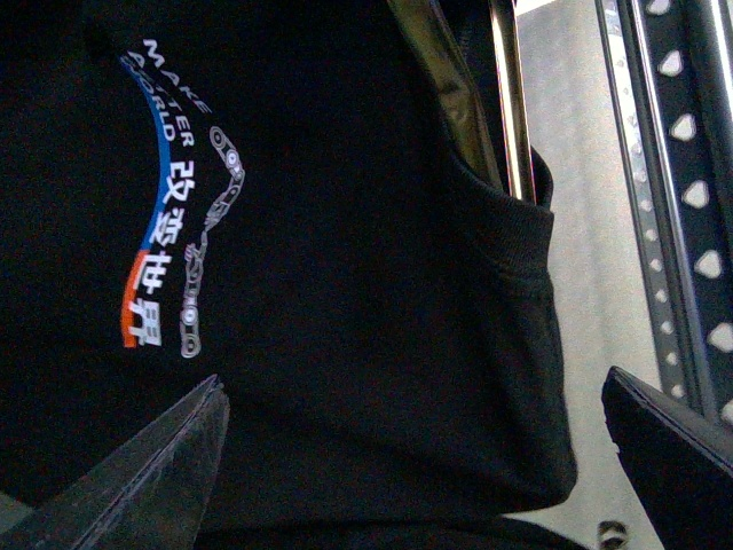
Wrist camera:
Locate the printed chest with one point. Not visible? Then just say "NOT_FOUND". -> [173, 229]
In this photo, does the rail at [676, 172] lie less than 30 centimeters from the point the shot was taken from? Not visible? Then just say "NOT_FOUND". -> no
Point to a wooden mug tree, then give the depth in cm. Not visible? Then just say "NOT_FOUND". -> NOT_FOUND
